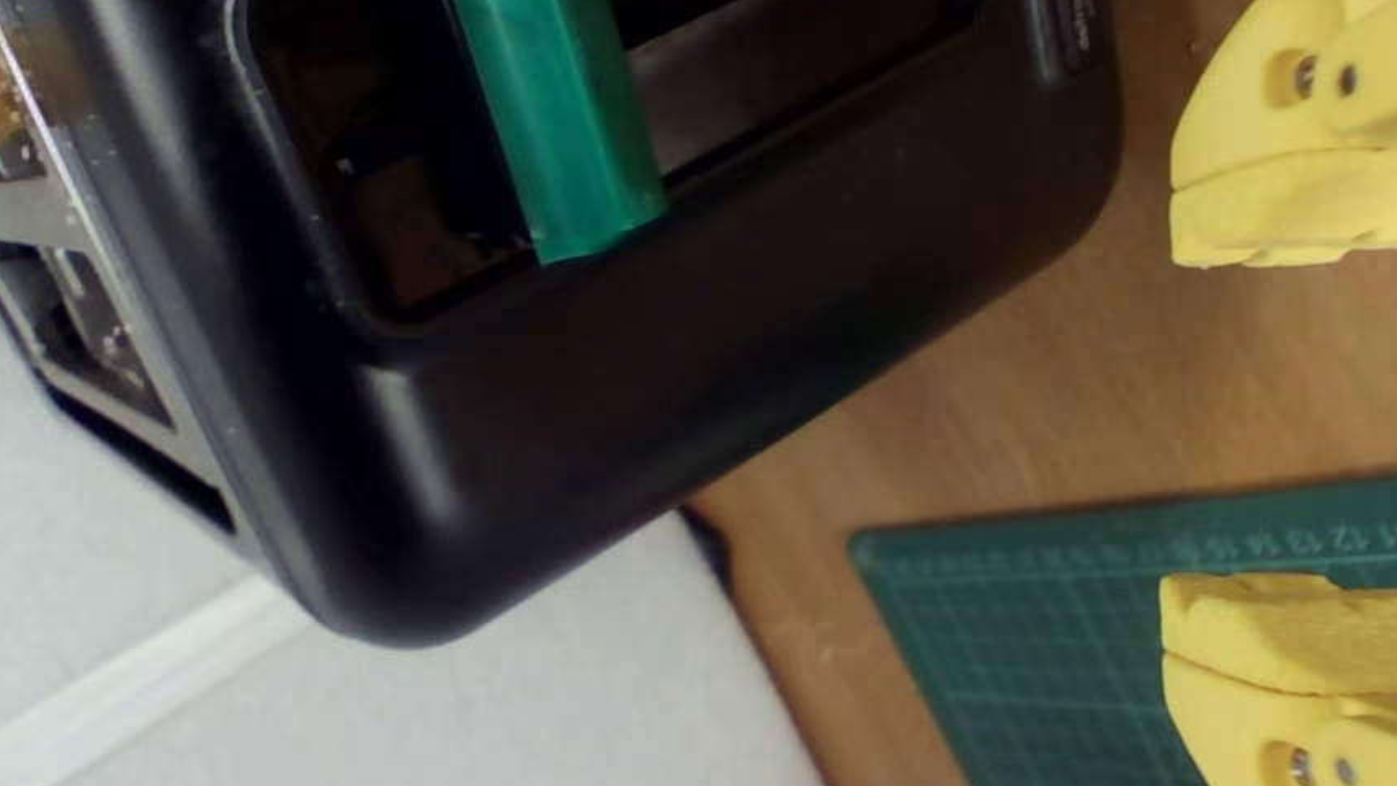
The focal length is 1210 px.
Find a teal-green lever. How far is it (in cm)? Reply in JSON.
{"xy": [554, 72], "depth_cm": 21.0}
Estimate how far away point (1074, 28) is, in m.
0.31
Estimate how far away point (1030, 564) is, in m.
0.49
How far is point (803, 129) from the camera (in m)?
0.27
